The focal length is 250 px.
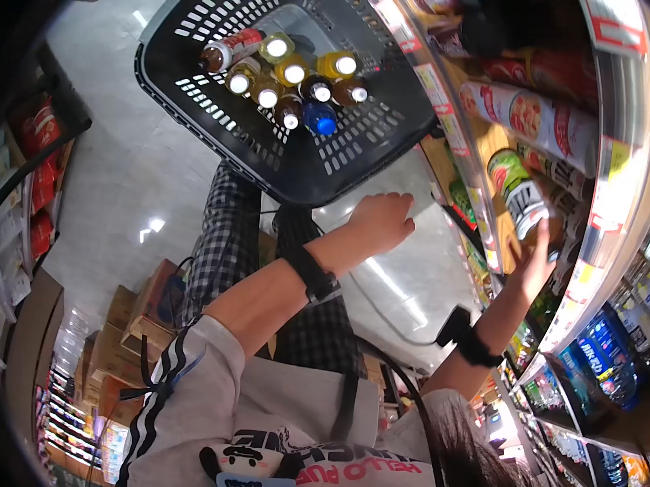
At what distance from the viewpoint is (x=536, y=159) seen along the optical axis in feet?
1.03

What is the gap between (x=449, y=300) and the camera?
1544mm

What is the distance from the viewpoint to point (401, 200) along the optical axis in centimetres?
31.1

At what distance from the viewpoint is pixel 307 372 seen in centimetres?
34.5

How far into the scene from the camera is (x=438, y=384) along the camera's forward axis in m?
0.29

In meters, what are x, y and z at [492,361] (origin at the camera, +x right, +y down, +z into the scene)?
(0.235, 0.170, 0.269)

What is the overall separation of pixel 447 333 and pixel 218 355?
1.016ft

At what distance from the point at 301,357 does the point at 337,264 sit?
0.25 m

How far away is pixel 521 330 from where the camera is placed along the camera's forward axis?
0.68 metres

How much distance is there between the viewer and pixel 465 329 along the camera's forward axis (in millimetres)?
313

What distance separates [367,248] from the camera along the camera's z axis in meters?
0.27

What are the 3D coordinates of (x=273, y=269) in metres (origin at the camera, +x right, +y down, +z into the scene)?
(-0.051, 0.025, 0.246)

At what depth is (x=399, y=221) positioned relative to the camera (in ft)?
0.97

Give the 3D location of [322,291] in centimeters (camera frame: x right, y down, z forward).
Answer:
(-0.3, 5.0, 25.7)
